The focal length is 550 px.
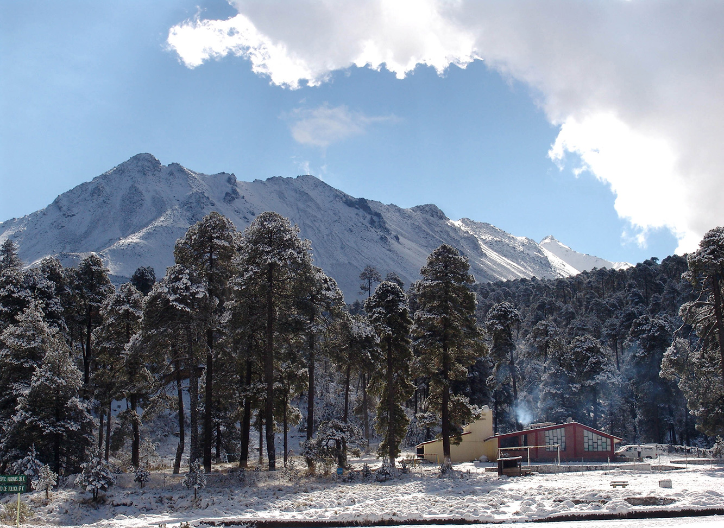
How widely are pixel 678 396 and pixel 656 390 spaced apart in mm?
1966

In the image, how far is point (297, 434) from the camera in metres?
66.3

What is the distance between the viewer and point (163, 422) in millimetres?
61250

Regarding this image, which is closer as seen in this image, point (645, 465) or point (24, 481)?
point (24, 481)

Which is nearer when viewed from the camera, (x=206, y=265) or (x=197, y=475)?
(x=197, y=475)

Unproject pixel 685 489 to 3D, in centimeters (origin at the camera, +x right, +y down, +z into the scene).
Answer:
(1434, 1000, 2445)

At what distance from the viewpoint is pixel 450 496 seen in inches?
1016

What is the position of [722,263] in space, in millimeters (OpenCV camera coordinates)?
(20927, -32, 31969)

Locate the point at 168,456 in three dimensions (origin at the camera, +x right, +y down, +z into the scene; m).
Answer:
(-19.02, 18.96, 54.19)

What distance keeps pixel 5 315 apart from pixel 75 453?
14.7 m

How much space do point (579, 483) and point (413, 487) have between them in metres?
8.40

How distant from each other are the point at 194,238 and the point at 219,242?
1.54 m

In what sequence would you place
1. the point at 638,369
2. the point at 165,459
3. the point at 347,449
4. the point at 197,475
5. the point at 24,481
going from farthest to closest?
the point at 638,369 → the point at 165,459 → the point at 347,449 → the point at 197,475 → the point at 24,481

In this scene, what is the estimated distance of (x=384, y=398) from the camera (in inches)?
1508

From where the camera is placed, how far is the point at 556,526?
19.7m

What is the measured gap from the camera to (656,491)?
23.9 m

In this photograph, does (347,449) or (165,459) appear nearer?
(347,449)

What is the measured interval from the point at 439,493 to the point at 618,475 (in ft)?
38.4

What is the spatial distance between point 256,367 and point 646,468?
2566cm

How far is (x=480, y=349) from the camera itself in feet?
119

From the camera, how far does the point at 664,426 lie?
58719 millimetres

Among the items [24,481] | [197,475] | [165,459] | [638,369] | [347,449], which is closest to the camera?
[24,481]

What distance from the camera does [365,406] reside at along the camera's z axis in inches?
1997
